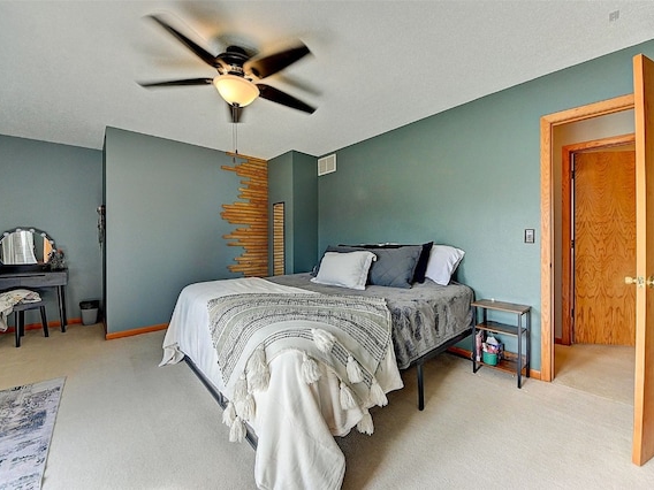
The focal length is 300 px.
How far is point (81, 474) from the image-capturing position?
1523 mm

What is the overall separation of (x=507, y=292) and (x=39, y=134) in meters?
5.73

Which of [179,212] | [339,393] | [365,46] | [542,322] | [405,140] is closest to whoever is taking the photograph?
[339,393]

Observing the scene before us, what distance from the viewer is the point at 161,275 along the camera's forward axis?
13.4 ft

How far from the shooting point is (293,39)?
202 cm

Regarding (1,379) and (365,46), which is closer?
(365,46)

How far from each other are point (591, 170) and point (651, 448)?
2900 mm

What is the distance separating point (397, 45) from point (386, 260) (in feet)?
5.84

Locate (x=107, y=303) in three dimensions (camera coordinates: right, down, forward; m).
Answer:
(-2.63, 0.70, 3.64)

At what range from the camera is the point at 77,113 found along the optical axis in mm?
3223

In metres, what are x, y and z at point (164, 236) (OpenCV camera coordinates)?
(-2.21, -0.12, 4.10)

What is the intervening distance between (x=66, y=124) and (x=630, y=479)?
5.60 meters

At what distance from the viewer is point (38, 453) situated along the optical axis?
1.67 meters

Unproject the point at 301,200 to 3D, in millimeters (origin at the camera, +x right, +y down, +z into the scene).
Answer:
(-397, -694, 4653)

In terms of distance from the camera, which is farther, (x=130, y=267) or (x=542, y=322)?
(x=130, y=267)

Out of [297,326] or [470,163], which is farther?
[470,163]

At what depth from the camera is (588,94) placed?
2.21 m

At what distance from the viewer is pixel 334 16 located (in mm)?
1806

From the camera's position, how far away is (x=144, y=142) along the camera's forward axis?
3.89m

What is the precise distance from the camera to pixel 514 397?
7.07ft

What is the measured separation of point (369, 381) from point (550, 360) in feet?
6.09

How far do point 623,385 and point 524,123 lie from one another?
2290 millimetres

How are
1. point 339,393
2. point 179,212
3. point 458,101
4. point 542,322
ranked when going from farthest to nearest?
point 179,212 → point 458,101 → point 542,322 → point 339,393
